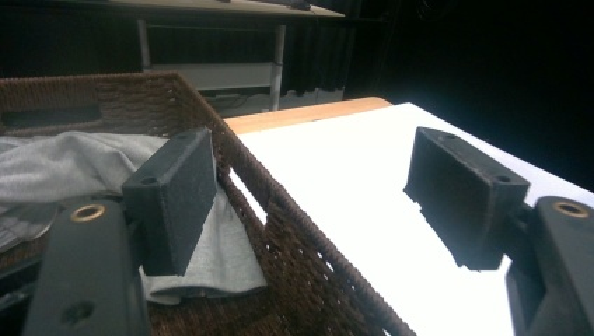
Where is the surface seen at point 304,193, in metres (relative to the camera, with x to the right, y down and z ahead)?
(0.011, 0.033, 0.384)

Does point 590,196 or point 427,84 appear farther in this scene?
point 427,84

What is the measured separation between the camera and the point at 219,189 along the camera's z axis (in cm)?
28.6

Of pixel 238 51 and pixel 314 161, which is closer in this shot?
pixel 314 161

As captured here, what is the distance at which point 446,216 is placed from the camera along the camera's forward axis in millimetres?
90

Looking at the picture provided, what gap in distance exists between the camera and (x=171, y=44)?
163.6 cm

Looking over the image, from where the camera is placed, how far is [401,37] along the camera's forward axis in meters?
1.385

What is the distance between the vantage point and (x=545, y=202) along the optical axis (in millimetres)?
69

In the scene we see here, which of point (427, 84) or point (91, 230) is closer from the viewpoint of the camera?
point (91, 230)

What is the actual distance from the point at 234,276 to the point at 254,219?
4.6 cm

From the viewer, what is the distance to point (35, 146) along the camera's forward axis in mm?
255

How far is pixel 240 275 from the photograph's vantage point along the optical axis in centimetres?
23.9

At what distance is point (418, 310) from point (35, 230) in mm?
347

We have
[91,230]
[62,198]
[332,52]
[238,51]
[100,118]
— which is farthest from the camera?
[332,52]

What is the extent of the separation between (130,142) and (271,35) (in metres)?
1.767

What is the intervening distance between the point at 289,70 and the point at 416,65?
0.982 m

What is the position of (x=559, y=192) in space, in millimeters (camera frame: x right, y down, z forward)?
(411, 39, 468)

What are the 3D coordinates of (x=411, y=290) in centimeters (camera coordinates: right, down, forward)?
(10.9, 11.7, 28.6)

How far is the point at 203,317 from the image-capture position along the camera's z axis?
0.779 ft

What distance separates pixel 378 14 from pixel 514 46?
2.267 ft

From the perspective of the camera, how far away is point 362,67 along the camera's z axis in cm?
154.3

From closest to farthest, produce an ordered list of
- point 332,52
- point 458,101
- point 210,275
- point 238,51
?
1. point 210,275
2. point 458,101
3. point 238,51
4. point 332,52

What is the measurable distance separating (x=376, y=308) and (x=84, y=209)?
125 mm
